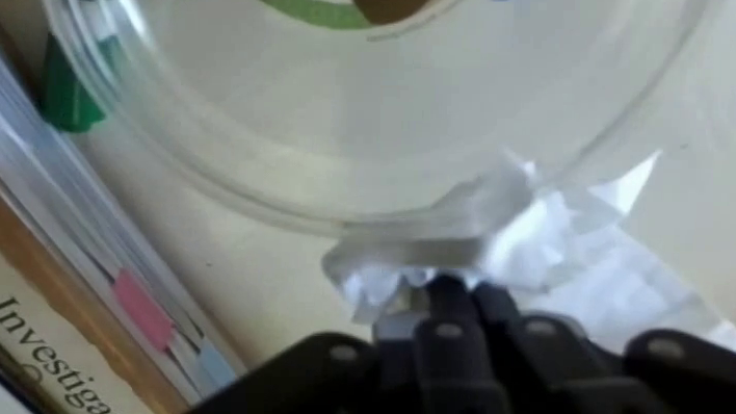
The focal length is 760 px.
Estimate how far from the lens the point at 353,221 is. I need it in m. I'd say 0.253m.
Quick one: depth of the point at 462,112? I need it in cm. Somewhere near 23.5cm.
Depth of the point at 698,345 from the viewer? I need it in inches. The camera is 4.9in from the point at 698,345.
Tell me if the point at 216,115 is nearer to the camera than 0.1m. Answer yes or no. no
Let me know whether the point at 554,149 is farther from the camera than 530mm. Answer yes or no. no
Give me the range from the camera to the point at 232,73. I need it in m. The camera is 0.220m from the point at 232,73.
